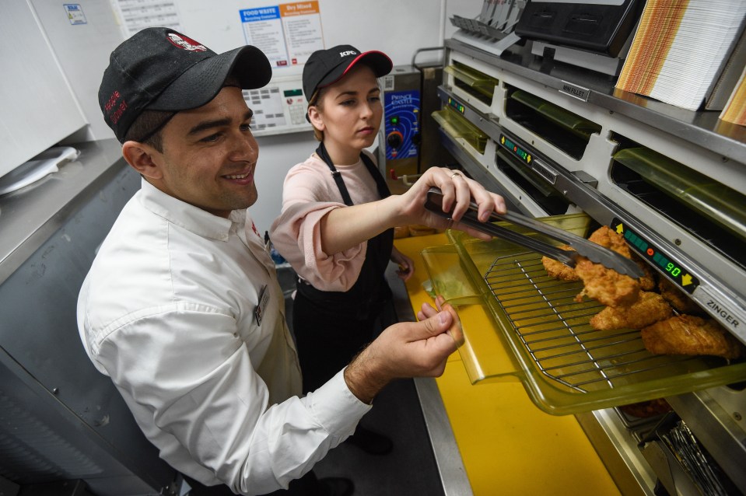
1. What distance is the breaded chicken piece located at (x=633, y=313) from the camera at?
53.3 centimeters
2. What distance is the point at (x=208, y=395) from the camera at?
58.0 centimeters
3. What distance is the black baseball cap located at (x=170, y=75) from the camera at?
59.4 centimeters
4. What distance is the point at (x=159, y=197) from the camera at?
65.5 centimeters
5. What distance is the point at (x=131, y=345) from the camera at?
57.1 centimeters
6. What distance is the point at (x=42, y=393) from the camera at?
81.4 centimeters
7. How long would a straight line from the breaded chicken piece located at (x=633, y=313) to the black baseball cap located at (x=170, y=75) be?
74.2 centimeters
